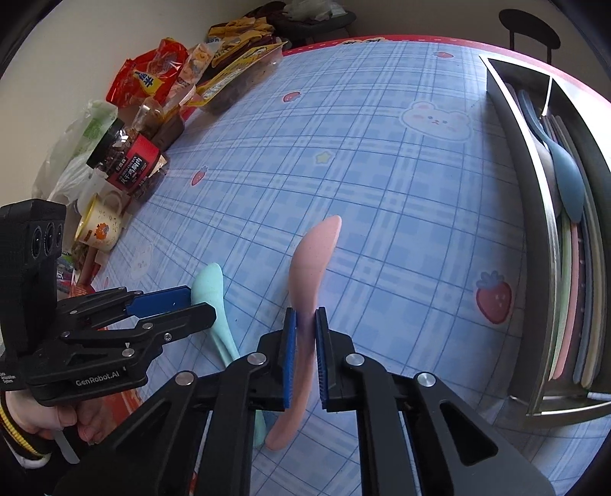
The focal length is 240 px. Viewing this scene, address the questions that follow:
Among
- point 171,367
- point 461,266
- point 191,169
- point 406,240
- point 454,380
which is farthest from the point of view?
point 191,169

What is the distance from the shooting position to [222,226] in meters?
0.210

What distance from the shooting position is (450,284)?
11.3 cm

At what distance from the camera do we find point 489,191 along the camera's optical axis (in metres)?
0.118

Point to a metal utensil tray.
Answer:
(535, 190)

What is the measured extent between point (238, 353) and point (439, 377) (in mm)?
131

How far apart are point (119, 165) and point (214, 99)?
18.5 centimetres

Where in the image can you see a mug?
(99, 225)

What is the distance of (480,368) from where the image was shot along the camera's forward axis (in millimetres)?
87

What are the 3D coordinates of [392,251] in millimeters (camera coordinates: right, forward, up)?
(54, 135, 1)

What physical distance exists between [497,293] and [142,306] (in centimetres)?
24.2

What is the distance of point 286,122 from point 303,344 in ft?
0.753

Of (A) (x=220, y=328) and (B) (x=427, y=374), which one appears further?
(A) (x=220, y=328)

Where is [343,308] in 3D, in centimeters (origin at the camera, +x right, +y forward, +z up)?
(2.3, 13.5, -3.2)

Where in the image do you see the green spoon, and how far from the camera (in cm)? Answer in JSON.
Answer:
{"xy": [208, 282], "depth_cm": 17.4}

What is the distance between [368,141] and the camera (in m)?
0.176

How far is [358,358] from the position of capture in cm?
8.0

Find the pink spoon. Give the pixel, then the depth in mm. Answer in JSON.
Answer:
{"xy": [311, 260], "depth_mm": 122}

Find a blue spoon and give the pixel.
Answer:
(569, 179)

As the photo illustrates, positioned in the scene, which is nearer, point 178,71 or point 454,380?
point 454,380

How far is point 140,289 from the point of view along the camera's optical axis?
0.242m

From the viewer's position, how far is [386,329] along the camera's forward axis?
0.120 m

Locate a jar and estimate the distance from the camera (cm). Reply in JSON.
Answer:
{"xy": [126, 160], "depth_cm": 26.6}
